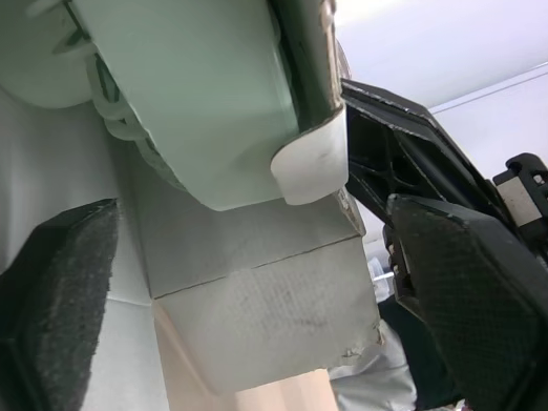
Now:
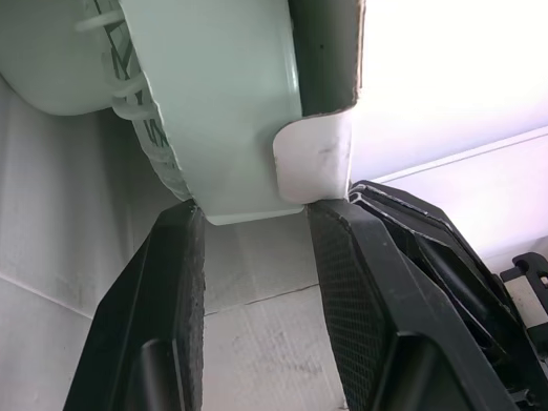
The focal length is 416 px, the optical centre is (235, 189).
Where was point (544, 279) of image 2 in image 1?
[537, 177]
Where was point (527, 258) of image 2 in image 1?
[521, 159]
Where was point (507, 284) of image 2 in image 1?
[499, 187]
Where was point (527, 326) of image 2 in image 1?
[518, 225]
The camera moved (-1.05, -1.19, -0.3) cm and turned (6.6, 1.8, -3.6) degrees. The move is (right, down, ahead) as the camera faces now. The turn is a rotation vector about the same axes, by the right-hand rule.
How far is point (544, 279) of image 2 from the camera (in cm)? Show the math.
In image 1: (537, 177)
Lens distortion: small
Without the rotation = (537, 177) rotated by (-6.6, -1.8, 3.6) degrees = (518, 243)
Parallax in y = 243 − 279 = -36 px
Pixels from centre = 243 − 189 = 54 px
Depth = (focal length × move down − pixels from centre × move ahead) ÷ parallax = (416 × (-1.19) − 54 × (-0.3)) ÷ (-36) = (-495.04 − (-16.2)) ÷ (-36) = -478.84 ÷ (-36) = 13.3 cm
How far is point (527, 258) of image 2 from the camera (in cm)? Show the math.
In image 1: (521, 159)
Lens distortion: small
Without the rotation = (521, 159) rotated by (-6.6, -1.8, 3.6) degrees = (502, 224)
Parallax in y = 224 − 258 = -34 px
Pixels from centre = 224 − 189 = 35 px
Depth = (focal length × move down − pixels from centre × move ahead) ÷ parallax = (416 × (-1.19) − 35 × (-0.3)) ÷ (-34) = (-495.04 − (-10.5)) ÷ (-34) = -484.54 ÷ (-34) = 14.3 cm
